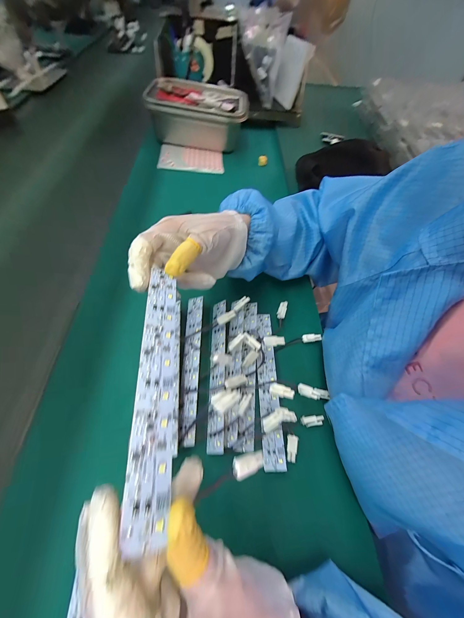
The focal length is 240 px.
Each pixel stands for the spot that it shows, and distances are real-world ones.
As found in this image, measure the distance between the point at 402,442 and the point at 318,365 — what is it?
0.164 metres

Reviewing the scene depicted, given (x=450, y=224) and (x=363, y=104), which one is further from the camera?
(x=363, y=104)

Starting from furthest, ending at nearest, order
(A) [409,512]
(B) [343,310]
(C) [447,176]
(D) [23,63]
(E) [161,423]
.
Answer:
(D) [23,63] > (B) [343,310] > (C) [447,176] > (A) [409,512] > (E) [161,423]

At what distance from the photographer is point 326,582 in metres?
0.183

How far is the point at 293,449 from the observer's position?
0.260 metres

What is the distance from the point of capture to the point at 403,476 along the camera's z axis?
18.0 cm

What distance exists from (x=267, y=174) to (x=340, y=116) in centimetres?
38.4

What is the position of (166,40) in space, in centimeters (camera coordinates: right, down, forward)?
(-17.4, -71.1, 62.3)

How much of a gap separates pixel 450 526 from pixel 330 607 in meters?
0.103

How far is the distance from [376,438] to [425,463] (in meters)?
0.033

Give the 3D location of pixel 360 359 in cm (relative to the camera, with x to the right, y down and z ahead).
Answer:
(12.2, 4.8, 22.4)

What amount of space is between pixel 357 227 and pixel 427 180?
0.076 meters

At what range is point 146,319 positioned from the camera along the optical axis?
0.612 feet

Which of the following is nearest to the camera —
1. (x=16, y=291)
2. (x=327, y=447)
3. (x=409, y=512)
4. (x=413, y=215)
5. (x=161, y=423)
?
(x=161, y=423)

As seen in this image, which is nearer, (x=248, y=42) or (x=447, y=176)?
(x=447, y=176)

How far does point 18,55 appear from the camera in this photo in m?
0.699

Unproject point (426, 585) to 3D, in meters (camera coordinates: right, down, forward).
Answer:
(0.174, 0.248, 0.211)

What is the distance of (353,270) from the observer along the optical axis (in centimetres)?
31.7

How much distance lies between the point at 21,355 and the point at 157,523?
470 mm

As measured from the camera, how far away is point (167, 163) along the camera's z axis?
555 mm

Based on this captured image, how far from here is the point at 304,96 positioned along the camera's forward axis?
2.228ft

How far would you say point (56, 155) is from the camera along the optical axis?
0.605 metres

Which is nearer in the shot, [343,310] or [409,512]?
[409,512]
